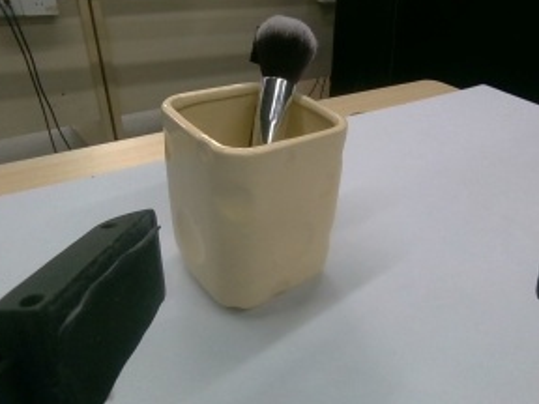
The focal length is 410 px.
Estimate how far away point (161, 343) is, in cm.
22.0
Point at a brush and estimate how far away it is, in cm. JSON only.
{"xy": [285, 42], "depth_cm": 23.0}
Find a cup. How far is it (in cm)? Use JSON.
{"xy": [251, 193], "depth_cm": 18.9}
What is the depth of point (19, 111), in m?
1.194
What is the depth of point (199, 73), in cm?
156.6
